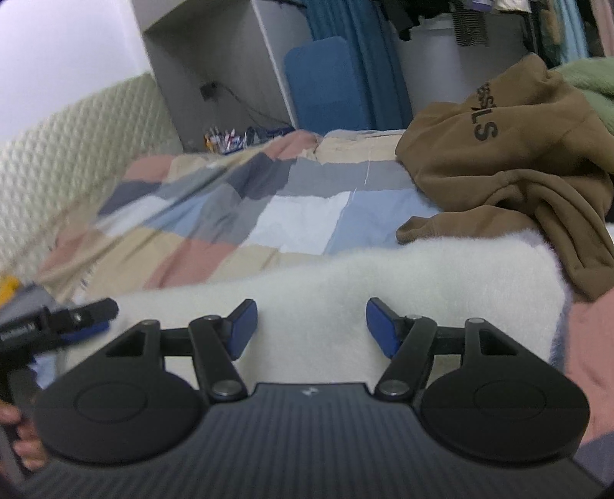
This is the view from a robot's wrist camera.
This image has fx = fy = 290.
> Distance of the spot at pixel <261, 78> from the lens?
1389 millimeters
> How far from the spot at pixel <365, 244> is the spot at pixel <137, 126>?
1174 millimeters
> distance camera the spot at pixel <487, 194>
315 millimeters
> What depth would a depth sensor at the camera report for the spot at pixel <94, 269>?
506 millimeters
